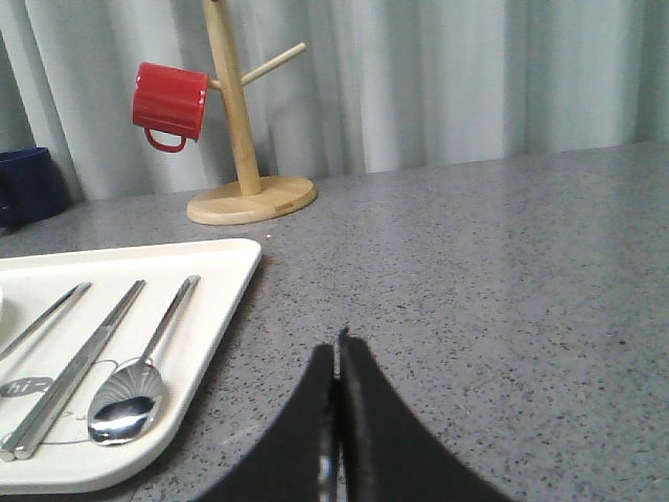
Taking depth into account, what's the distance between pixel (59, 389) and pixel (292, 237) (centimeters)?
23.7 cm.
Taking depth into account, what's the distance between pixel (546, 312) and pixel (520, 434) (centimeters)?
10.8 cm.
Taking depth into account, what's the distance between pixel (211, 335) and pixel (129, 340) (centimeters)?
7.2 cm.
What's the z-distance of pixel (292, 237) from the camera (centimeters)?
48.1 cm.
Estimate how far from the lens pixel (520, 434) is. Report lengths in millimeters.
226 mm.
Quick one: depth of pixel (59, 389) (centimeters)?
29.4 cm.
